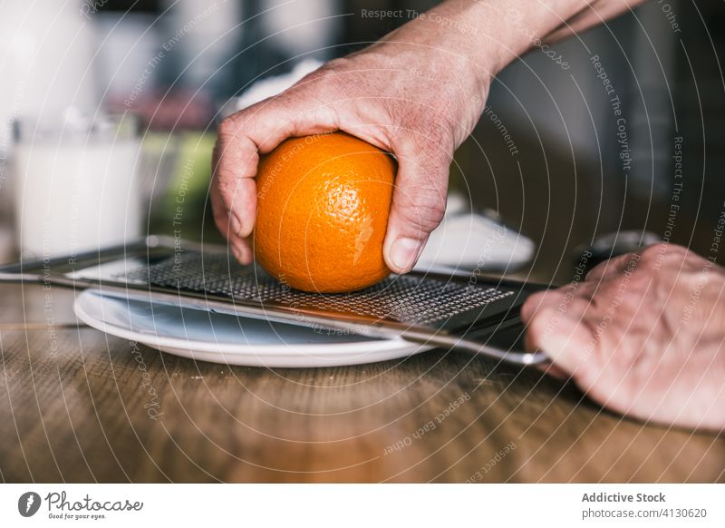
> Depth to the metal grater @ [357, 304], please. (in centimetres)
55cm
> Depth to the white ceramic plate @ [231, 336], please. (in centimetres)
52cm
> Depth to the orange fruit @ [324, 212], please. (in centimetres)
54cm
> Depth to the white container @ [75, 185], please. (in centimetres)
74cm
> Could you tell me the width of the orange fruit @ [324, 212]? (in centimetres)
8cm
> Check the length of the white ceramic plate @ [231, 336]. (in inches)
7in
